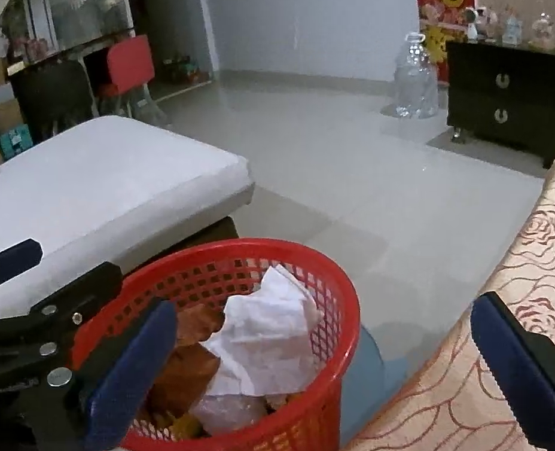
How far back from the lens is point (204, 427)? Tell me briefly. Looking through the camera, point (204, 427) is about 26.1 centimetres away.
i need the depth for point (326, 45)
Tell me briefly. Relative to the camera, point (326, 45) sits at a depth of 229.5 centimetres.
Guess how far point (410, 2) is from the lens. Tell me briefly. The camera sees point (410, 2) at a depth of 163.1 centimetres.
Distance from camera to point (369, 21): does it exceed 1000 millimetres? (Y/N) Y
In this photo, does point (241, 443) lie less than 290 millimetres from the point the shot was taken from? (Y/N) Y
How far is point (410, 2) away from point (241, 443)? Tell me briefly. The actual distance between point (410, 2) and point (241, 443) is close to 209.4 centimetres.
